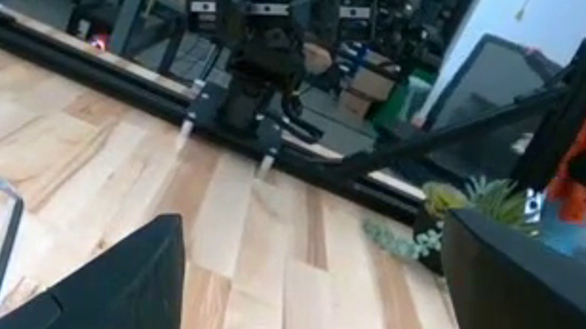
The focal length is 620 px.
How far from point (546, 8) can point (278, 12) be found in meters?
4.495

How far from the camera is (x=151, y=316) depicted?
82mm

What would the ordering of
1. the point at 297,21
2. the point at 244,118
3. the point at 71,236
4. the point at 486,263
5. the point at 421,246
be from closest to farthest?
1. the point at 486,263
2. the point at 71,236
3. the point at 297,21
4. the point at 421,246
5. the point at 244,118

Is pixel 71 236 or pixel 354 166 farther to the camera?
pixel 354 166

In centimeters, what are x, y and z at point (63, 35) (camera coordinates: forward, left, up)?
(89.4, 34.4, 19.4)

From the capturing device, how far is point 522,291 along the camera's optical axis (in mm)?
83

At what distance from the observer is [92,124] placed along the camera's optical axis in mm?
647

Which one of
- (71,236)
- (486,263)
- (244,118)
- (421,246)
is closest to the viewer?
(486,263)

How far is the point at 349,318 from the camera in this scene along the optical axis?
0.519m

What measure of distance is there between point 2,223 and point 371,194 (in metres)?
0.490

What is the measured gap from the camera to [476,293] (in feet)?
0.314

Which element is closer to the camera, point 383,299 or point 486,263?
point 486,263

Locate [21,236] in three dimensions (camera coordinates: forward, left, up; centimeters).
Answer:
(41.6, 18.7, -5.0)

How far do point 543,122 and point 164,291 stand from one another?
794mm

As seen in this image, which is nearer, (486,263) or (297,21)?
(486,263)

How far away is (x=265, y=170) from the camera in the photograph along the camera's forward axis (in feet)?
2.473

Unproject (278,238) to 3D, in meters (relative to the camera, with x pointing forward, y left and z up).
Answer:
(0.595, 0.015, -0.070)

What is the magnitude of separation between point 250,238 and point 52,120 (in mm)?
237

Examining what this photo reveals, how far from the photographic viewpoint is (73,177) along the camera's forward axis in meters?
0.523

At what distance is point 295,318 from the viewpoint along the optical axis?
0.481 meters

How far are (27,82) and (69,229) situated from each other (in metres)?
0.293

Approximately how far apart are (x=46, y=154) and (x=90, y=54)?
36.9 cm

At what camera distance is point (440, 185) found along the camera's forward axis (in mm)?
735
